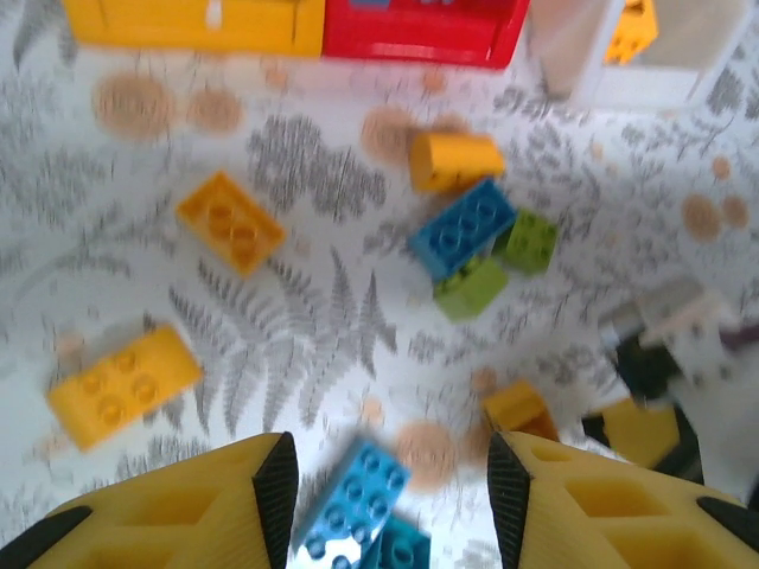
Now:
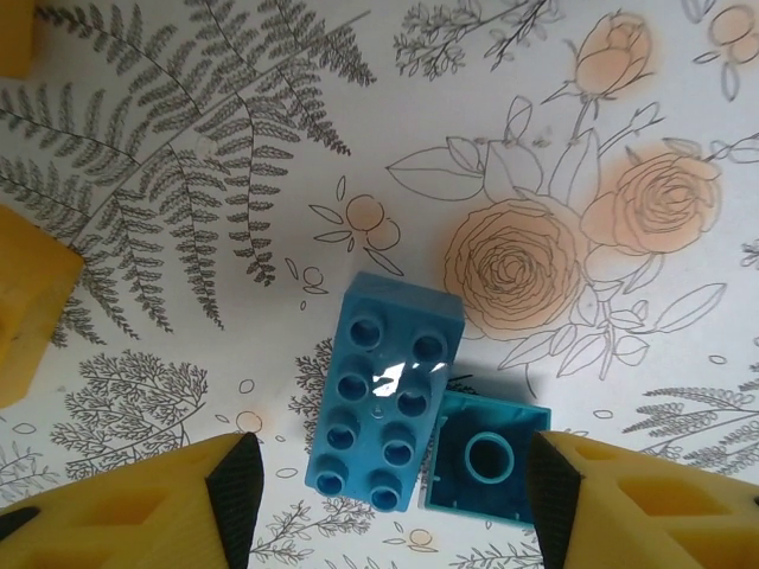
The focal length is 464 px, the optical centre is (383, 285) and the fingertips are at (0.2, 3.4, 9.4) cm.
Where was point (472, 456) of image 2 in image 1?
[392, 556]
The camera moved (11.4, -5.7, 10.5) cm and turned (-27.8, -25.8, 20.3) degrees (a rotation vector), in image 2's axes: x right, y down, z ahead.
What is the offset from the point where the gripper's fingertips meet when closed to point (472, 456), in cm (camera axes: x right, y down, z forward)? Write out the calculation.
In image 1: (392, 556)
Lens distortion: small
Without the rotation = (392, 556) rotated by (27.8, 25.8, -20.3) degrees = (659, 267)
Parallax in y = 267 - 456 = -189 px
Pixels from centre = 267 - 285 = -18 px
Depth = (focal length * move down - pixels from centre * move ahead) / parallax = (464 * (-5.7) - (-18) * 10.5) / (-189) = (-2644.8 - (-189)) / (-189) = -2455.8 / (-189) = 13.0 cm
Right of the camera = (x - centre x) * depth / focal length = (472 - 383) * 13.0 / 464 = 2.5 cm
Down from the camera = (y - centre y) * depth / focal length = (456 - 285) * 13.0 / 464 = 4.8 cm
Offset = (right, down, depth) - fingertips = (2.5, 4.8, 13.0) - (0.2, 3.4, 9.4) = (2.3, 1.4, 3.6) cm
Between the fingers? no
